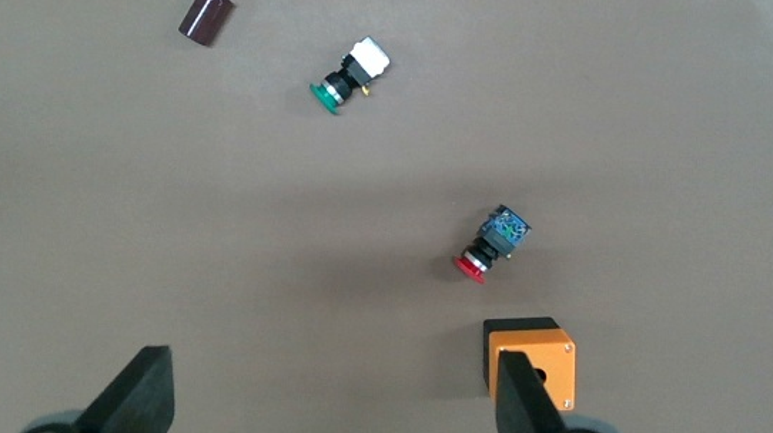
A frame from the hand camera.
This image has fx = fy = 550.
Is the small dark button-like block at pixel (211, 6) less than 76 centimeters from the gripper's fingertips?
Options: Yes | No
Yes
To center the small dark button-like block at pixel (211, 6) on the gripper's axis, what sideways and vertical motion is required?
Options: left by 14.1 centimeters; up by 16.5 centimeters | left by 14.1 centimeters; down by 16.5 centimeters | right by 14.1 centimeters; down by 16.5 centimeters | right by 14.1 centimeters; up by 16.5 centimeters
left by 14.1 centimeters; up by 16.5 centimeters
